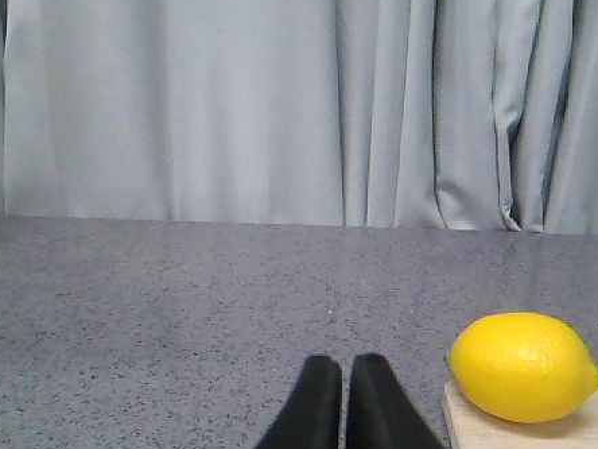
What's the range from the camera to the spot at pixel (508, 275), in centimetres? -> 65.2 centimetres
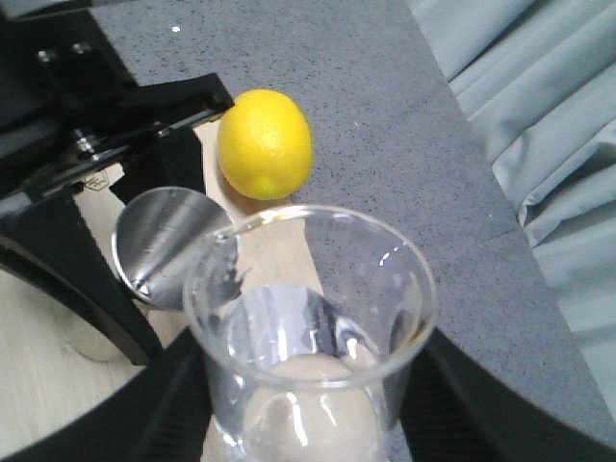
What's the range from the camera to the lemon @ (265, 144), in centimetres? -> 29.4 centimetres
